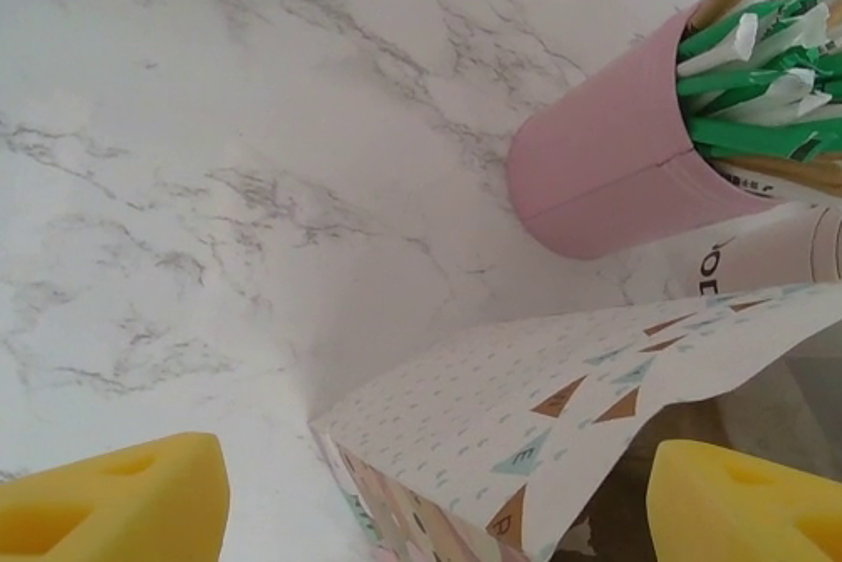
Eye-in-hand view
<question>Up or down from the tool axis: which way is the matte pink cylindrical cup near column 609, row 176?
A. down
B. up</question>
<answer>A</answer>
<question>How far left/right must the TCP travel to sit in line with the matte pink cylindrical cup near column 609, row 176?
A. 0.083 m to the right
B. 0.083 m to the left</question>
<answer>A</answer>
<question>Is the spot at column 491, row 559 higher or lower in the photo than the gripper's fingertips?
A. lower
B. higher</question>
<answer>A</answer>
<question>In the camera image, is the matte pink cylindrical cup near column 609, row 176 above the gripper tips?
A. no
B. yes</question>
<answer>B</answer>
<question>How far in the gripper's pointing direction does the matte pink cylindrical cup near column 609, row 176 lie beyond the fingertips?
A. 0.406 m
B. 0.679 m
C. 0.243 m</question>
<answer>C</answer>
